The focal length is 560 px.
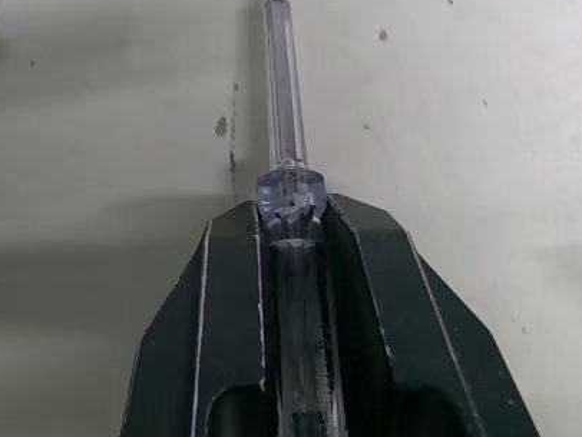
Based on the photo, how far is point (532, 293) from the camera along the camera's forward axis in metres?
0.103

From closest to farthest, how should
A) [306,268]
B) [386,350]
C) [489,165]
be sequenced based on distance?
1. [386,350]
2. [306,268]
3. [489,165]

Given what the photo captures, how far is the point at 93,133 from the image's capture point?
11.4cm

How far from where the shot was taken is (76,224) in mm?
107

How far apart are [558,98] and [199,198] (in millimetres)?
74

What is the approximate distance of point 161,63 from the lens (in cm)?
11.9

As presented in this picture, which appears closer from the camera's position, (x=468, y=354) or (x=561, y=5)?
(x=468, y=354)

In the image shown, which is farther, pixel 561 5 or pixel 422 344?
pixel 561 5

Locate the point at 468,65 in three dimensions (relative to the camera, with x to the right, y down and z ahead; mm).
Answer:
(37, -32, 118)

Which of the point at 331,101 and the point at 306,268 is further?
the point at 331,101

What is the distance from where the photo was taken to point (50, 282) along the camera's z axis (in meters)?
0.103

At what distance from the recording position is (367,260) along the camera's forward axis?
0.075m

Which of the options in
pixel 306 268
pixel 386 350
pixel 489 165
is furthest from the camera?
pixel 489 165

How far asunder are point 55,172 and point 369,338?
0.249ft

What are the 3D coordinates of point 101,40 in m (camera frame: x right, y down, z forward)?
(-0.043, -0.041, 0.122)

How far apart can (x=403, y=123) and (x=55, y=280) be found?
2.93 inches

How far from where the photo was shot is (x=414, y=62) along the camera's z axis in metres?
0.119

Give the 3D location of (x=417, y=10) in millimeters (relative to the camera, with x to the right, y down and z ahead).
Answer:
(28, -46, 123)

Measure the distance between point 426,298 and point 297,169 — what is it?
3.9 centimetres

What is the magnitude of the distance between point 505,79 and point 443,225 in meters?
0.035

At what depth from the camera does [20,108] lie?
116 mm

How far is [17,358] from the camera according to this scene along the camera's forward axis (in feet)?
0.322
